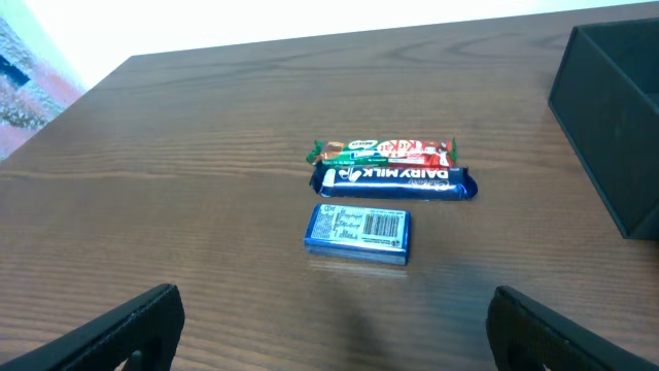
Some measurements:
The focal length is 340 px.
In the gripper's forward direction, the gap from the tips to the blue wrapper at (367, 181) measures 19.5 centimetres.
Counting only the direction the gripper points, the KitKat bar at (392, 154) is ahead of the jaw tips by 22.1 centimetres.
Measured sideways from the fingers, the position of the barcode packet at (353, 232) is 1.6 centimetres to the right.
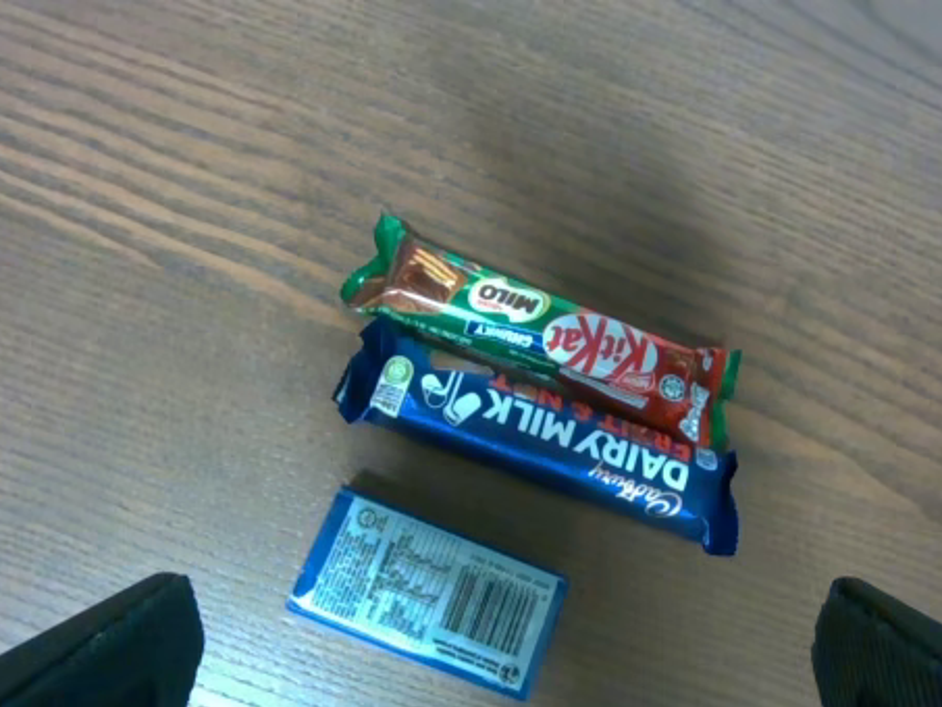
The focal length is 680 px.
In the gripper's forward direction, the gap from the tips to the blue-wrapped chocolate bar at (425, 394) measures 12.5 centimetres.
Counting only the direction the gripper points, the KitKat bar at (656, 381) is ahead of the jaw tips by 13.6 centimetres.
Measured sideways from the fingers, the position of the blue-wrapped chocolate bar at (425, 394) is 2.5 centimetres to the left.
